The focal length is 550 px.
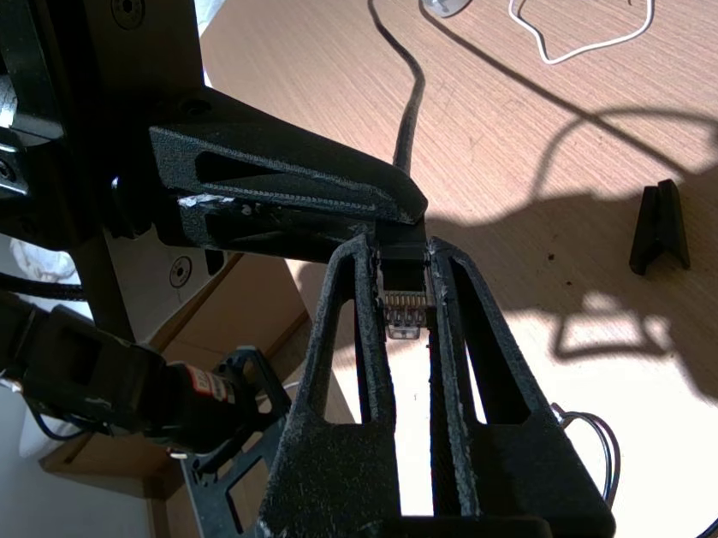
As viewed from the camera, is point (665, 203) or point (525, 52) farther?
point (525, 52)

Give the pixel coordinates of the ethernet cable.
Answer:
(402,305)

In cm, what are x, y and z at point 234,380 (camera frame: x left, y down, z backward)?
(14.1, 12.5, -61.8)

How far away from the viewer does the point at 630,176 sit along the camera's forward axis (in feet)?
1.27

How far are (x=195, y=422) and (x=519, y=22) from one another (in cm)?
49.9

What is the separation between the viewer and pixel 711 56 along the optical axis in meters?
0.37

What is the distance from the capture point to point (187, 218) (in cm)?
15.1

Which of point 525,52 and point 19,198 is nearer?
point 19,198

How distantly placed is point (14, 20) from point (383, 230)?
9.1 cm

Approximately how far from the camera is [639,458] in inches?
12.84

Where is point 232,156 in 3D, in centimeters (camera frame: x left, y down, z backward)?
(3.0, -2.7, -13.1)

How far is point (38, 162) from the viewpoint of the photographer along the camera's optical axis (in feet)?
0.43

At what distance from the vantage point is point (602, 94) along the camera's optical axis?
42.3 centimetres

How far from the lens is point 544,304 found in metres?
0.40

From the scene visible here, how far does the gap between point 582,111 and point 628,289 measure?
0.15 meters

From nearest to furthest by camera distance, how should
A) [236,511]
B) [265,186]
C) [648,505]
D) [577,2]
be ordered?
[265,186], [648,505], [577,2], [236,511]

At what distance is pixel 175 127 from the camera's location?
13.3 cm

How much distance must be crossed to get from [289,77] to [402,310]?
0.74 meters
